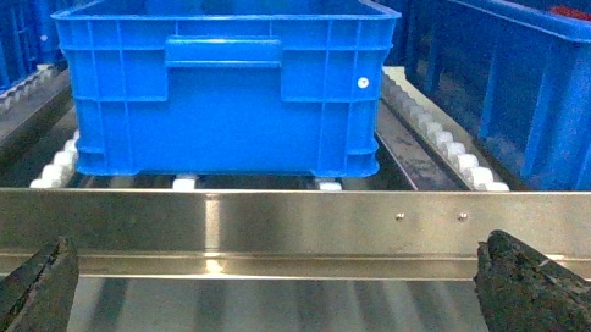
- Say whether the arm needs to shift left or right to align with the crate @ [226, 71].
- Left!
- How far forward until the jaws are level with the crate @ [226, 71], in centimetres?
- 36.2 cm along the approach axis.
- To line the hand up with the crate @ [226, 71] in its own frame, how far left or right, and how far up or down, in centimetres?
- The gripper should go 1.6 cm left and 9.4 cm down.
